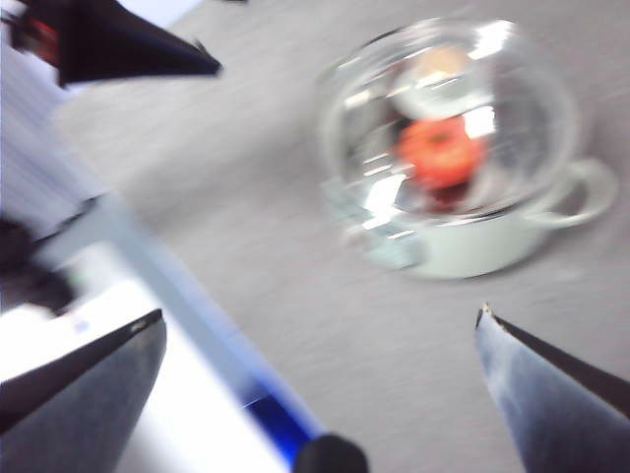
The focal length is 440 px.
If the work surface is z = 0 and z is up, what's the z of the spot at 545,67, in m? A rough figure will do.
0.14
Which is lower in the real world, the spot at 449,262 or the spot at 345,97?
spot at 449,262
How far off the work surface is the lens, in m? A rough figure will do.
0.47
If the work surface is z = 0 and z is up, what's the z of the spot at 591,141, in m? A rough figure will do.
0.00
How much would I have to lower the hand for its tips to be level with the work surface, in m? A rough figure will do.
0.34
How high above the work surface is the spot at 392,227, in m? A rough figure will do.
0.12
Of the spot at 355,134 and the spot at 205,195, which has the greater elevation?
spot at 355,134
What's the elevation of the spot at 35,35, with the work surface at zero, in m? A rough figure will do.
0.30
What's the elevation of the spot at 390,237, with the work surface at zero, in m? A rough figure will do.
0.11
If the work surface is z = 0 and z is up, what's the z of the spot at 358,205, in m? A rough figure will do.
0.13
